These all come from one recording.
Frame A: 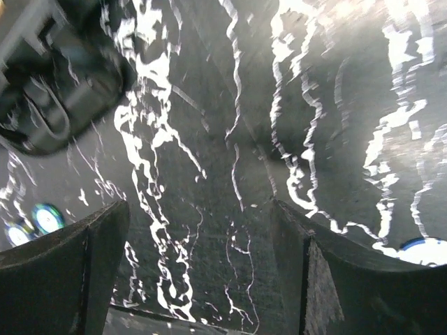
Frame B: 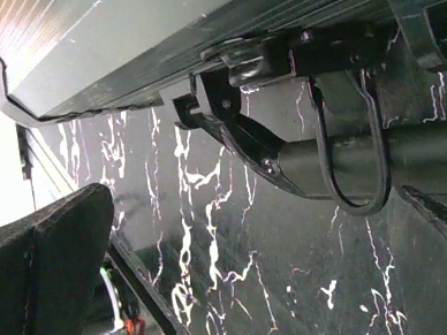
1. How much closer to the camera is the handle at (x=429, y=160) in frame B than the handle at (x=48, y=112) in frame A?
4.0 in
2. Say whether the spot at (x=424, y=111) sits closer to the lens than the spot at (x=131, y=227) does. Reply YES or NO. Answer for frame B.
YES
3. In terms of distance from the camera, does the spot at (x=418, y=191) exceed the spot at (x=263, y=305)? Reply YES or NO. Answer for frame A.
NO
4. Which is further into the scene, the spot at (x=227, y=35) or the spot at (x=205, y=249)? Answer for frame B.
the spot at (x=205, y=249)
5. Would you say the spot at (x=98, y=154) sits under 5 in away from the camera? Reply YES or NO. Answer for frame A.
NO
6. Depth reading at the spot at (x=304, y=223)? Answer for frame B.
approximately 8.9 in
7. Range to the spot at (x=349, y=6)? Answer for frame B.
approximately 4.2 in
